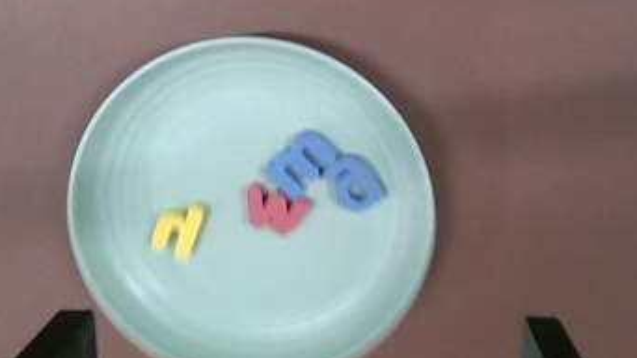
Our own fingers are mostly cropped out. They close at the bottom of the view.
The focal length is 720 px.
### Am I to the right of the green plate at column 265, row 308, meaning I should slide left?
Yes

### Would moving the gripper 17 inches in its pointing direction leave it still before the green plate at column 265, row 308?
No

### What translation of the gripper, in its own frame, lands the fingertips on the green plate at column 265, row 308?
1.7 inches to the left, 3.8 inches down, 10.0 inches forward

